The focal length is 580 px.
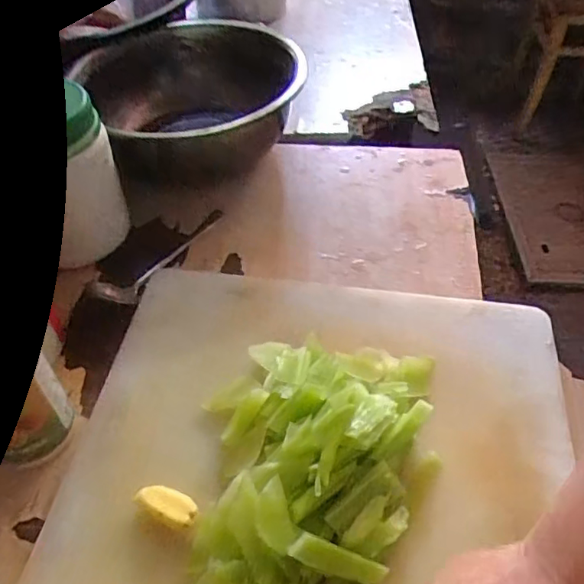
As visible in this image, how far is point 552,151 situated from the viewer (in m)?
2.154

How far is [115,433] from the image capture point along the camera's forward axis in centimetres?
44.5

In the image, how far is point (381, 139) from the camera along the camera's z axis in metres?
0.745

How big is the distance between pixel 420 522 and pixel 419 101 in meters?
0.570

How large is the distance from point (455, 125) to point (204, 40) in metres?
1.714

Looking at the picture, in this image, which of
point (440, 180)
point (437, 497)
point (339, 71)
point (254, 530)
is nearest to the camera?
point (254, 530)

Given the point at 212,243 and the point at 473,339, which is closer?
the point at 473,339

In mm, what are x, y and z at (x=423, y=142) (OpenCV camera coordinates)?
(165, -188, 729)

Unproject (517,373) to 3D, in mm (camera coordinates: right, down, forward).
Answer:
(188, 68, 482)

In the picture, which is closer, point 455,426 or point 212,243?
point 455,426

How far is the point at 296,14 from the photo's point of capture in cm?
105.8

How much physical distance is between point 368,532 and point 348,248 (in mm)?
299

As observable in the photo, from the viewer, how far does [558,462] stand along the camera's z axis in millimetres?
428

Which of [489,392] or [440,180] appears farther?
[440,180]

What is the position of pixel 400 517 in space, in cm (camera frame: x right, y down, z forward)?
(7.3, 15.3, 39.2)

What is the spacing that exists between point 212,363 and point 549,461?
0.270 meters

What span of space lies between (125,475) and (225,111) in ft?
1.667

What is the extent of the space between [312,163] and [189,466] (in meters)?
0.415

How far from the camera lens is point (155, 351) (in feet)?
1.620

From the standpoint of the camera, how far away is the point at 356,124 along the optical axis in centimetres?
75.4

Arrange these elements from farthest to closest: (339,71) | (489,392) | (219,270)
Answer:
1. (339,71)
2. (219,270)
3. (489,392)

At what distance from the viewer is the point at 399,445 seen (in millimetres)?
419

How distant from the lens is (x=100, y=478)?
41.8 cm
